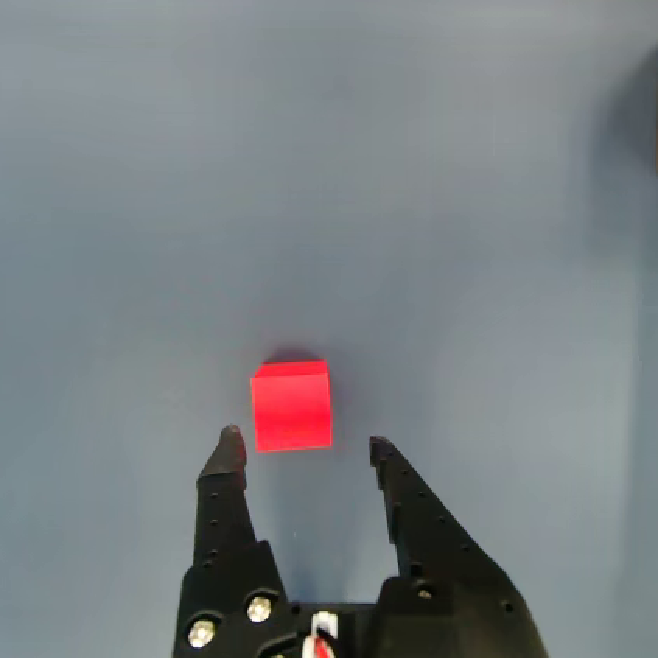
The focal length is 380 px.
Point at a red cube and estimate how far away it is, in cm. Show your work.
Position in the image: (291, 405)
Endpoints: (252, 409), (330, 403)
Size in pixels = √((330 - 252)² + (409 - 403)²) = 78 px
Real size ≈ 3.1 cm
Distance from the camera = focal length × real size / size in pixels = 380 × 3.1 / 78 = 15.1 cm
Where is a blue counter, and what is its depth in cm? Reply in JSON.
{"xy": [44, 213], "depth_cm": 16.8}
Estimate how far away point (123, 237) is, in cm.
17.1
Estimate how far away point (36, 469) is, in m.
0.18
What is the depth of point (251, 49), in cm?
16.2
